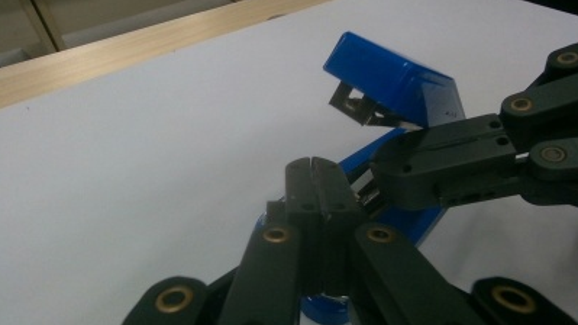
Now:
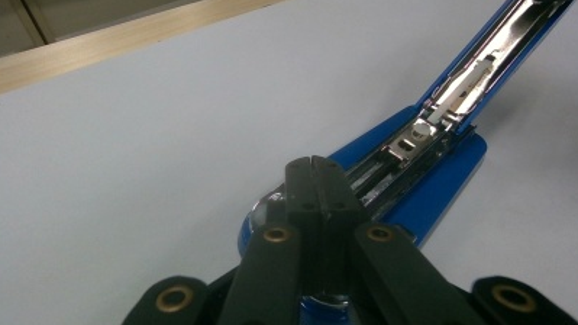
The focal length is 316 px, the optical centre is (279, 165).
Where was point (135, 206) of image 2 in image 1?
[153, 208]
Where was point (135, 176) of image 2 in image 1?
[152, 180]
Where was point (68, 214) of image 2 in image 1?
[92, 213]
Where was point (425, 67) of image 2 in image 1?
hidden
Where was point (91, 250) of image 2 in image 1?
[114, 247]
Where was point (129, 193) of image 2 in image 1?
[147, 196]
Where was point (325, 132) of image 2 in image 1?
[327, 144]
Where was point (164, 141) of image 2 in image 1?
[178, 148]
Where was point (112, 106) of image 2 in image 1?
[129, 113]
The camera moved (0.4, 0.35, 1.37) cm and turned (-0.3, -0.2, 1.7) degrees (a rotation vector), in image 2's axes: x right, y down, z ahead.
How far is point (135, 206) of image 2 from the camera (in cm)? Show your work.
In image 1: (153, 208)
Lens distortion: small
Without the rotation = (153, 208) rotated by (0.3, 0.2, -1.7) degrees = (156, 210)
Parallax in x = 156 − 135 = 21 px
Pixels from centre = 156 − 279 = -123 px
Depth = (focal length × move right − pixels from centre × move ahead) ÷ parallax = (316 × 0.4 − (-123) × 1.37) ÷ 21 = (126.4 − (-168.51)) ÷ 21 = 294.91 ÷ 21 = 14.0 cm
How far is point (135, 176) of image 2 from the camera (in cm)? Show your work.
In image 1: (152, 180)
Lens distortion: small
Without the rotation = (152, 180) rotated by (0.3, 0.2, -1.7) degrees = (154, 182)
Parallax in x = 154 − 135 = 19 px
Pixels from centre = 154 − 279 = -125 px
Depth = (focal length × move right − pixels from centre × move ahead) ÷ parallax = (316 × 0.4 − (-125) × 1.37) ÷ 19 = (126.4 − (-171.25)) ÷ 19 = 297.65 ÷ 19 = 15.7 cm
